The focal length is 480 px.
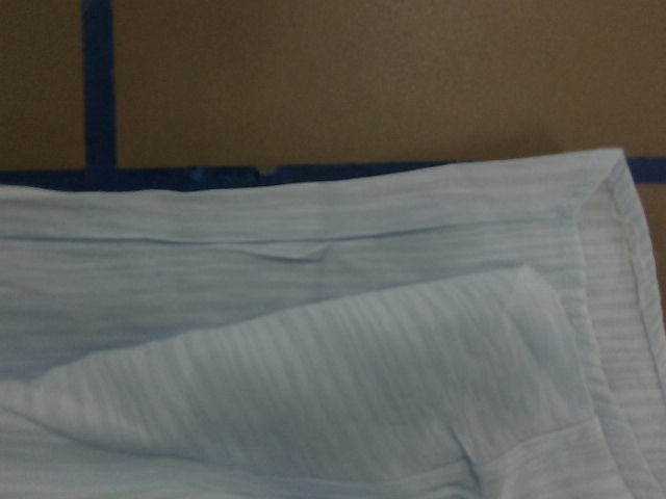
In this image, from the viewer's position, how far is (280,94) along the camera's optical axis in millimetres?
172

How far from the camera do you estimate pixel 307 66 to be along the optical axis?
17.3 centimetres

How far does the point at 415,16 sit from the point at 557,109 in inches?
2.47

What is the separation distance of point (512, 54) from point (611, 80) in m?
0.039

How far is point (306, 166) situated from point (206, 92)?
4.4cm

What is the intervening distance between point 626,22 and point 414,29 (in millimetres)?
81

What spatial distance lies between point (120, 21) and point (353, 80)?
0.277 ft

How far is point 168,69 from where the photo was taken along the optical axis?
0.169 meters

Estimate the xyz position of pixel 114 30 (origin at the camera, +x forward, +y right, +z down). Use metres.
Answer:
(0.168, -0.077, -0.076)

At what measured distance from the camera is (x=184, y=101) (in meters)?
0.169

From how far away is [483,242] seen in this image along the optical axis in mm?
172

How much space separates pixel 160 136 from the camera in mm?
168

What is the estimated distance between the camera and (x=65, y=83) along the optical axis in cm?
16.6

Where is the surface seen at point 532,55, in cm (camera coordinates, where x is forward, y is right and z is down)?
(17.9, 7.4, -7.2)

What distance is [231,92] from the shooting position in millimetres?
171

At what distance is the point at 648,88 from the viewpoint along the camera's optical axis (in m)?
0.181

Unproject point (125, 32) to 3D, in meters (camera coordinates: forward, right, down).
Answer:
(0.169, -0.073, -0.076)
